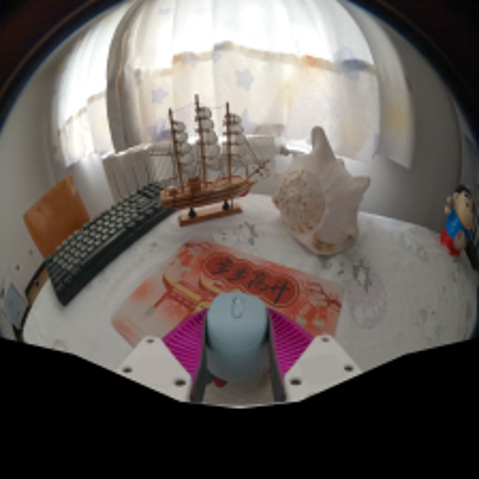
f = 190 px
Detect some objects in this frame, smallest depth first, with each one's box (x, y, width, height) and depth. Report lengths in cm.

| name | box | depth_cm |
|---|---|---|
| black keyboard | [45, 184, 130, 122] | 24.3 |
| red mouse pad | [111, 240, 231, 106] | 26.6 |
| white conch shell | [274, 126, 96, 131] | 26.8 |
| wooden model sailing ship | [160, 96, 109, 131] | 33.0 |

